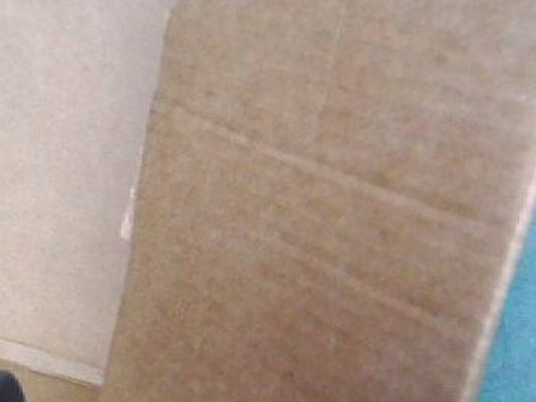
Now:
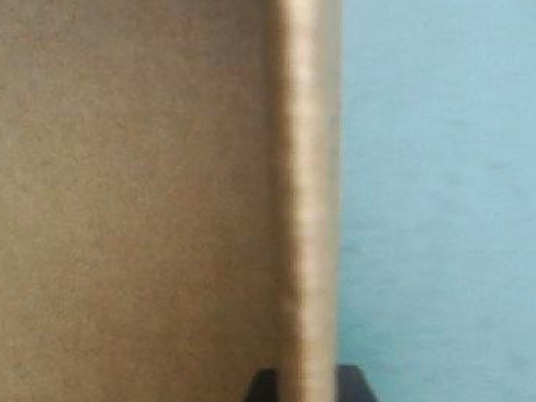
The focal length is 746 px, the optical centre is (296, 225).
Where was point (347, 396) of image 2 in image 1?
on the gripper
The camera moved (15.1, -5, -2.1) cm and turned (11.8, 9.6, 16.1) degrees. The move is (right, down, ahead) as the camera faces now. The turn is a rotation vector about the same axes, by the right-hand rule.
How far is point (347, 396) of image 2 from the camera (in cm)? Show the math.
Same point in image 1: it moves with the camera, so can't triangulate
Depth ≈ 10.6 cm
